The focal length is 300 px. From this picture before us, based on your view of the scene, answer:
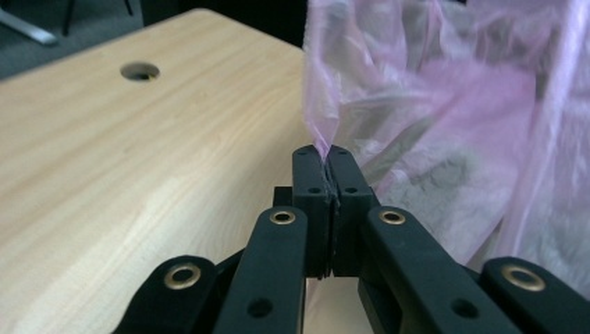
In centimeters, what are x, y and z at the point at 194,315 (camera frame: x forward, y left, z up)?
(5.1, 1.7, -2.5)

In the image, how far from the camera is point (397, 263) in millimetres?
61

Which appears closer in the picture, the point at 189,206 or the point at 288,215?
the point at 288,215

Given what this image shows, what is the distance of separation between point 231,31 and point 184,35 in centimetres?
8.8

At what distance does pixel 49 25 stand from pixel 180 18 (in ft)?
5.029

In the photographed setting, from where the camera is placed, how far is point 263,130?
39.0 centimetres

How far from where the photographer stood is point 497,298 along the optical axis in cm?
5.8

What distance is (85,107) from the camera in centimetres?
34.8

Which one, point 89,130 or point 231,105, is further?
point 231,105

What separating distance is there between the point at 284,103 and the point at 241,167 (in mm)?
145

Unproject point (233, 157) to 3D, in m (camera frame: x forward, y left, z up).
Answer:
(0.345, 0.071, 0.011)

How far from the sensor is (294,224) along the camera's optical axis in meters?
0.073

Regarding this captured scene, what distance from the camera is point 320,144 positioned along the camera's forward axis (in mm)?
123

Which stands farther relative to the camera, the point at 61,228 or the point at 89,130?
the point at 89,130

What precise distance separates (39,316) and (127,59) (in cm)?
34.6

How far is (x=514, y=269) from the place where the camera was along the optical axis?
6.1 centimetres

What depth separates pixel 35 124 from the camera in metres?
0.316
